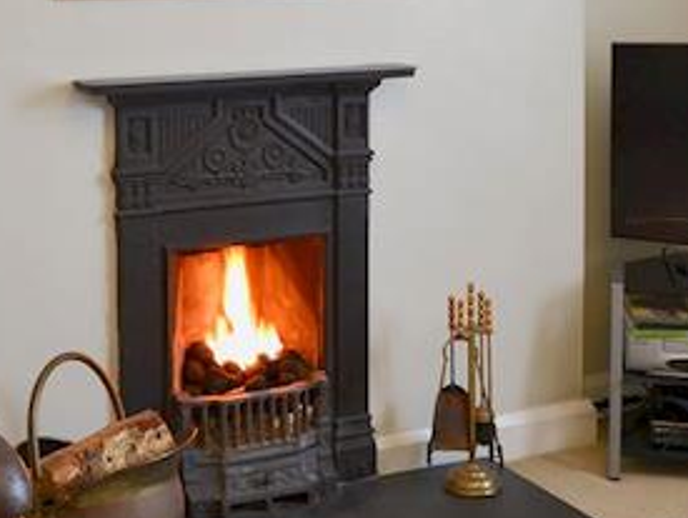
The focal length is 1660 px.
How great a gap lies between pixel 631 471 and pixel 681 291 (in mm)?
527

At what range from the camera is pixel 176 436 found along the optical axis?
413cm

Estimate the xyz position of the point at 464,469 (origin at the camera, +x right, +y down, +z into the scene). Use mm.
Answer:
(308, 541, 4346)

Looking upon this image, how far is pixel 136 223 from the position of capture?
159 inches

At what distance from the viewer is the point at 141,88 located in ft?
12.9

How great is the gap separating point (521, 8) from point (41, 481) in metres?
1.90

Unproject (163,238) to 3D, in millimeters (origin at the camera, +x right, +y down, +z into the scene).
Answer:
(-445, -49, 4092)

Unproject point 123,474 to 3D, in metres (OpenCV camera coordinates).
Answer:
(-0.47, 0.46, 3.59)

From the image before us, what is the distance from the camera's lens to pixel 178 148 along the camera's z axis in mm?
4061

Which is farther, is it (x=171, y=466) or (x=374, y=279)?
(x=374, y=279)

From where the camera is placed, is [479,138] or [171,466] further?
[479,138]

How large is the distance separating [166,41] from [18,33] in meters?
0.38

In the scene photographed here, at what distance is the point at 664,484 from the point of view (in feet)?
14.9

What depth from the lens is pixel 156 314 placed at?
13.5ft

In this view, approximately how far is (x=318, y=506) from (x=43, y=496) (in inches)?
35.4

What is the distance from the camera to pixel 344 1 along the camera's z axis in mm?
4264

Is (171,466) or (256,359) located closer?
(171,466)

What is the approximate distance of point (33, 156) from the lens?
390cm

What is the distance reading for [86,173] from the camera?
3.98m

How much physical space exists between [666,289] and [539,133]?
54cm

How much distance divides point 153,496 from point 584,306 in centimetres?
182
